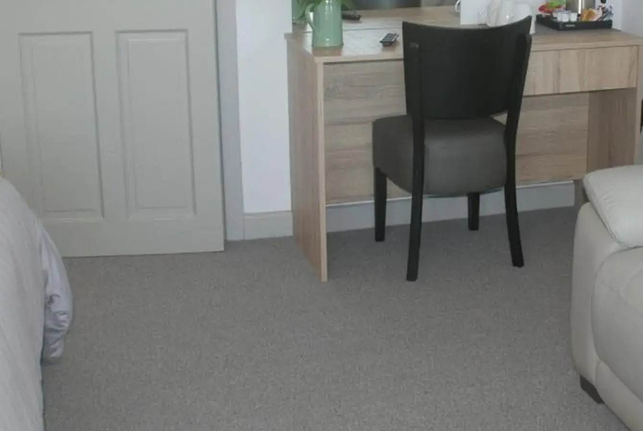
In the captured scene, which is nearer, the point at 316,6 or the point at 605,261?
the point at 605,261

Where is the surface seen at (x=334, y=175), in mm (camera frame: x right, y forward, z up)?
(47, 4454, 147)

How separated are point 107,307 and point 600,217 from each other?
1.70 m

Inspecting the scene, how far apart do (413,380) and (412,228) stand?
30.1 inches

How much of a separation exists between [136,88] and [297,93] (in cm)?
56

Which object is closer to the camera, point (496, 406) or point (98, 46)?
point (496, 406)

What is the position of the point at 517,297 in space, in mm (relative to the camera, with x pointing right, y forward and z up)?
(632, 3905, -264)

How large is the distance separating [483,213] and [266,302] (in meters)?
1.18

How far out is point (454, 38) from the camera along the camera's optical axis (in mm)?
3757

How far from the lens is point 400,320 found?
148 inches

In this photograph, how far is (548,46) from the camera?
13.7 feet

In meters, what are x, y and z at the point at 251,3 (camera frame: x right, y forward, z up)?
(-0.25, 4.37, 0.76)

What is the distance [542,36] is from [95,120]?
63.5 inches

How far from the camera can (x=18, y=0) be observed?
422cm

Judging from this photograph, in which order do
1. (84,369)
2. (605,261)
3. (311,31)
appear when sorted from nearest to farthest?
(605,261) → (84,369) → (311,31)

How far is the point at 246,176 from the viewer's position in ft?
14.9

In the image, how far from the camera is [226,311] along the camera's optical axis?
12.8ft

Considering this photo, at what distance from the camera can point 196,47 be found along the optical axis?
170 inches

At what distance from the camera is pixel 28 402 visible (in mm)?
2502

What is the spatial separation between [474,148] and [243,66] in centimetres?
95

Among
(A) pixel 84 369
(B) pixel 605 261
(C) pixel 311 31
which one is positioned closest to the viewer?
(B) pixel 605 261

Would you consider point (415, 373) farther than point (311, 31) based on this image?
No

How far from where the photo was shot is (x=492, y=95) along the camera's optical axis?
3905 millimetres
